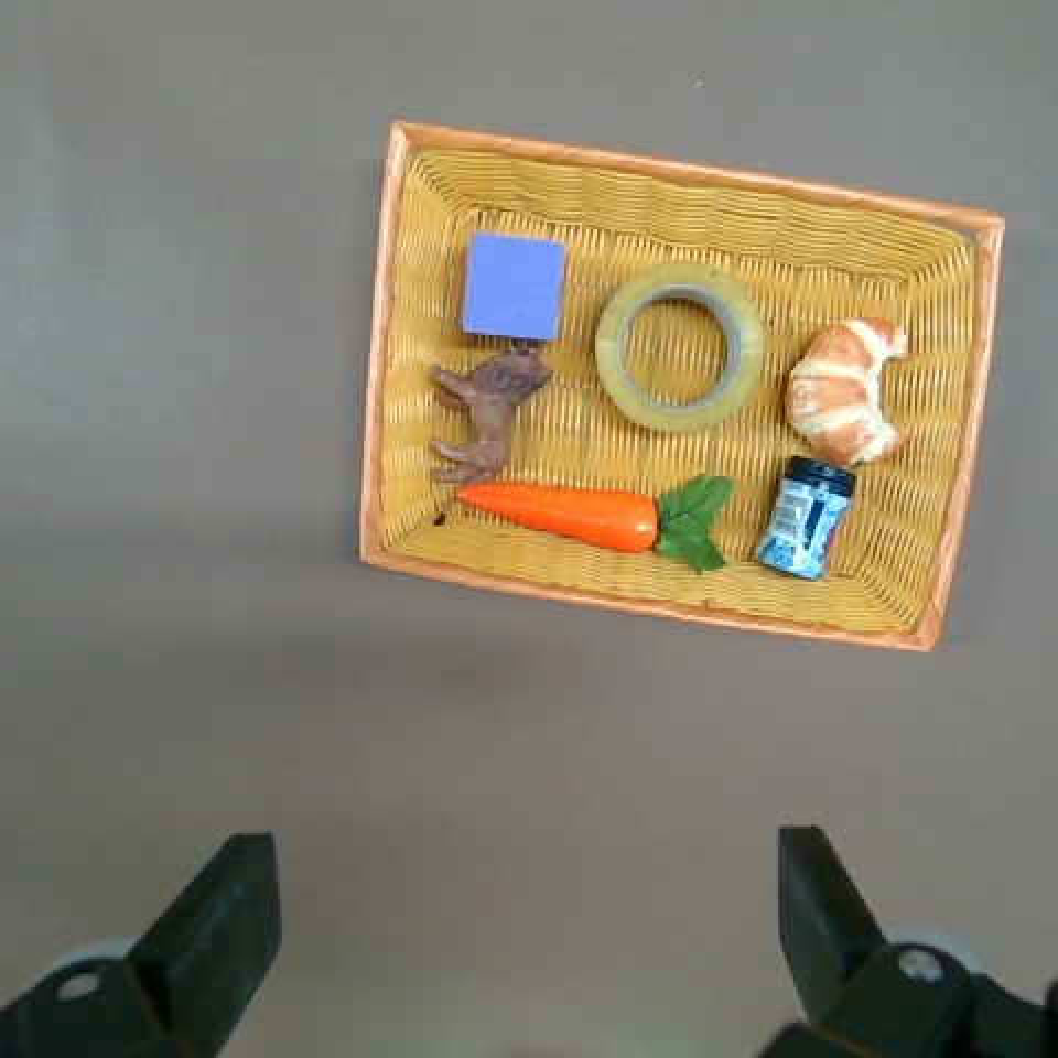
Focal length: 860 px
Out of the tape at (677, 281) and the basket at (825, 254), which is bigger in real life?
basket
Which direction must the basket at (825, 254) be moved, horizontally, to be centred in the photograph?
left
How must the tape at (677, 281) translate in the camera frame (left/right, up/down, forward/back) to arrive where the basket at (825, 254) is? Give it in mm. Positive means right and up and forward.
+104, +27, +27
